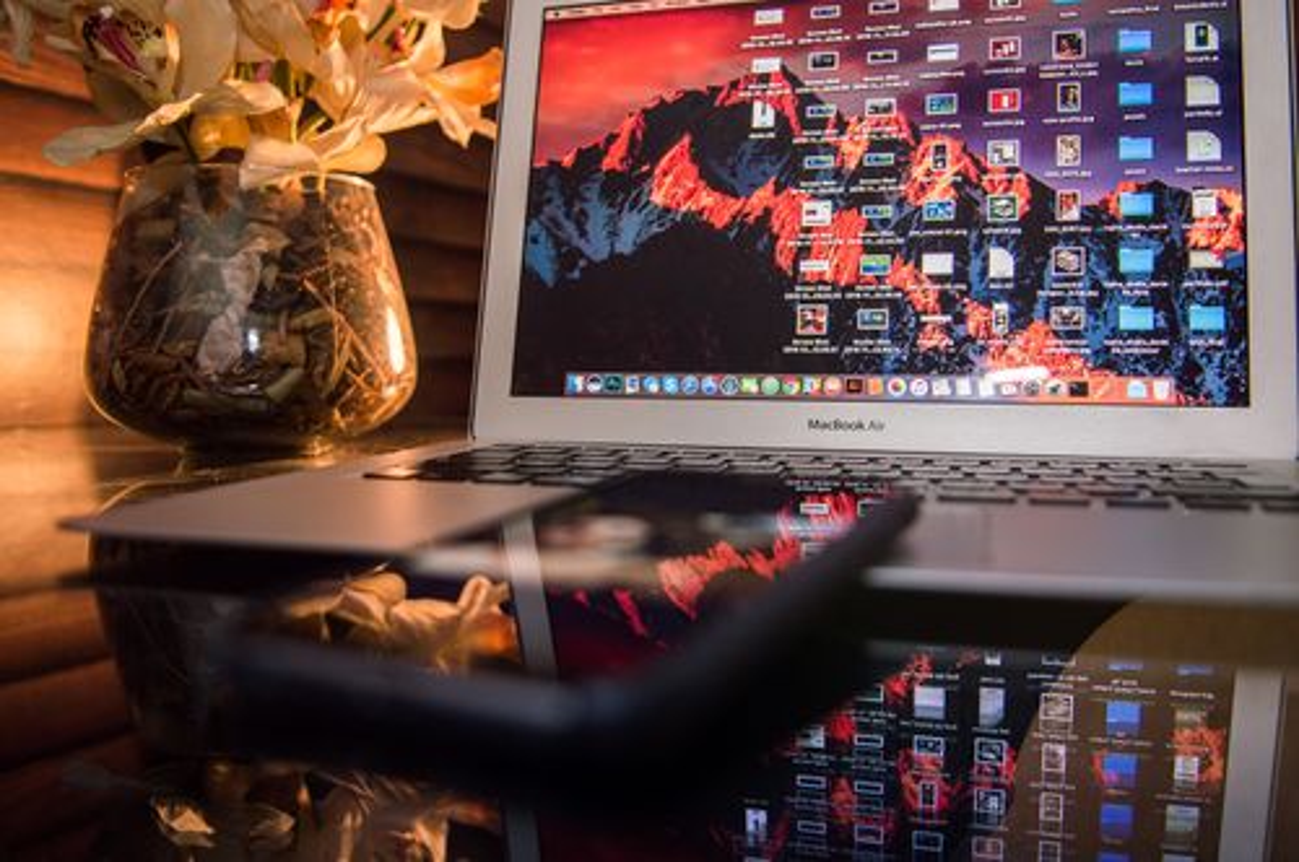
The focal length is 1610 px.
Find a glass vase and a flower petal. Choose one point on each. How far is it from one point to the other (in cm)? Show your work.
Glass vase: pixel (248, 312), depth ~ 68.6 cm
Flower petal: pixel (89, 144), depth ~ 66.4 cm
Offset in the image plane ~ 9.1 cm
Depth offset = 68.6 - 66.4 = 2.2 cm
Distance = sqrt(offset in the image plane**2 + depth offset**2) = sqrt(9.1**2 + 2.2**2) = 9.4 cm
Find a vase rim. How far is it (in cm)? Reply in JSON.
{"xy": [235, 170], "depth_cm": 69.0}
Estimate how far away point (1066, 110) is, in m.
0.700
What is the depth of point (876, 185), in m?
0.720
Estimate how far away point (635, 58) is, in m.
0.761
